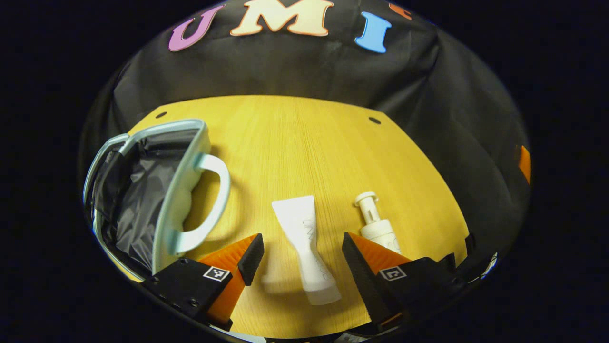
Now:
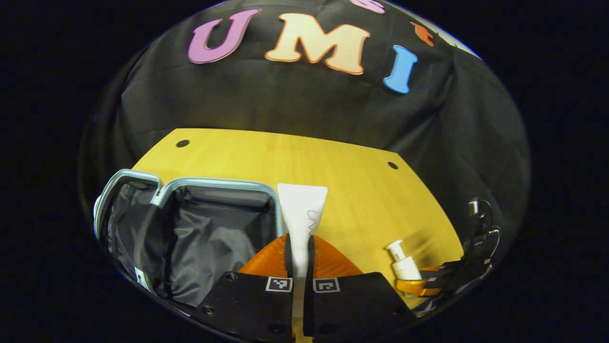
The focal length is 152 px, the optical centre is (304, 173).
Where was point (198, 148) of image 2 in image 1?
[172, 116]
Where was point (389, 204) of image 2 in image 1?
[363, 155]
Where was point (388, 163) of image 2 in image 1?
[369, 118]
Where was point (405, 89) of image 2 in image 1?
[382, 49]
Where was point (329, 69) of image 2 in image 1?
[293, 34]
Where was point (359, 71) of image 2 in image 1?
[325, 33]
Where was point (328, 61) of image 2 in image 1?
[290, 27]
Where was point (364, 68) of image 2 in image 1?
[329, 30]
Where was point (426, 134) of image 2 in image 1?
[415, 95]
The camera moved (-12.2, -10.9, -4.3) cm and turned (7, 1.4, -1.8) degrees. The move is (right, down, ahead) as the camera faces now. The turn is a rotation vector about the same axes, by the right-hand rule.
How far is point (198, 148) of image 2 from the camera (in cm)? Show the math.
Same point in image 1: (172, 116)
Lens distortion: too large to triangulate
Depth by eye ≈ 42.4 cm
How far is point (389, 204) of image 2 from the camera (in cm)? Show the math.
Same point in image 1: (363, 155)
Lens distortion: too large to triangulate
Depth by eye ≈ 40.2 cm
